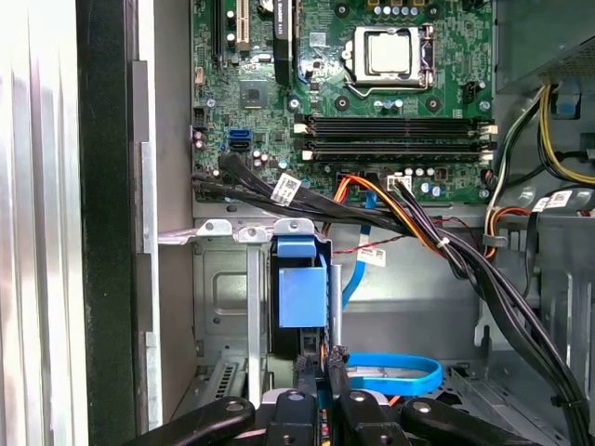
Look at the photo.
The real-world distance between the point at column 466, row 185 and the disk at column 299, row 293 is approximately 21.0 cm.
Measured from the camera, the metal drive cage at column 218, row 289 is 31.3 cm away.
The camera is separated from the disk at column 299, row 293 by 16.0 cm.
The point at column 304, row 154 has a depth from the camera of 28.0 cm.
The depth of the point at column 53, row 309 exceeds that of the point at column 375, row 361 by 8.7 cm.
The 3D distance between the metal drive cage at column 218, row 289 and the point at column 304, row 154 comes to 13.4 cm.
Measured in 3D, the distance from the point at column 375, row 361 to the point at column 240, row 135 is 19.2 cm.
